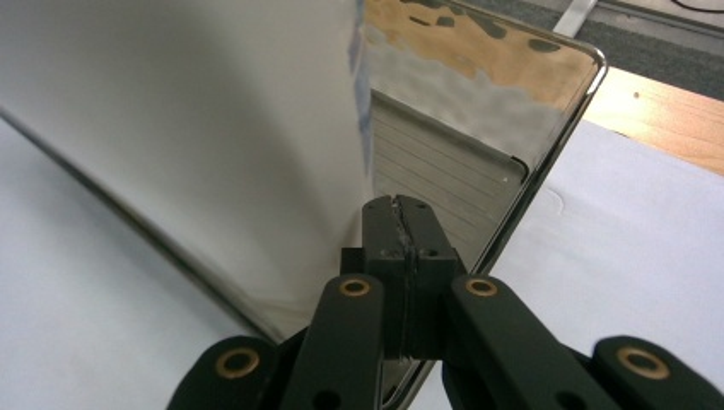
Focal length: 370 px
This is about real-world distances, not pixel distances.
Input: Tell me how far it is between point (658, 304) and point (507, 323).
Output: 155 millimetres
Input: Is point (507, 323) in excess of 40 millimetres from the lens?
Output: yes
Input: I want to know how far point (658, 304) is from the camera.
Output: 167 millimetres
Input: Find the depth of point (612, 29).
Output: 1195 millimetres
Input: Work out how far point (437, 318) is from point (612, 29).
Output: 1494 millimetres
